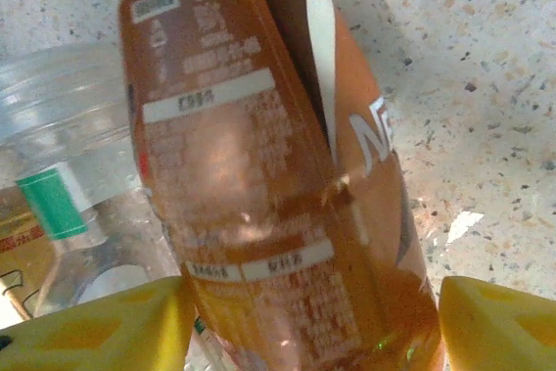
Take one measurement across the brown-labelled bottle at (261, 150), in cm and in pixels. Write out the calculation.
True size ≈ 4.9 cm
Endpoints: (142, 181), (387, 119)
Size in pixels = √((387 - 142)² + (181 - 119)²) = 253 px
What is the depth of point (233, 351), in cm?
7.6
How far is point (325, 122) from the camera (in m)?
0.07
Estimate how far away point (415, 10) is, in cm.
9.5
